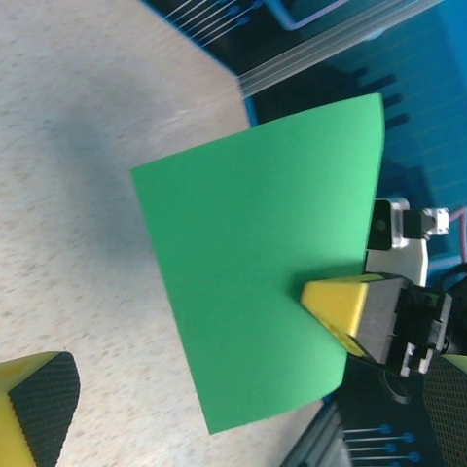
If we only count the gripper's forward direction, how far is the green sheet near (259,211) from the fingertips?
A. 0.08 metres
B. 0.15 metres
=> B. 0.15 metres
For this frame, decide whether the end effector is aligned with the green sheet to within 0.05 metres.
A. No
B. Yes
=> B. Yes
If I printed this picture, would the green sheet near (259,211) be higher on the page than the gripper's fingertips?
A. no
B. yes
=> B. yes
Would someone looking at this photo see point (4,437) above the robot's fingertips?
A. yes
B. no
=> B. no
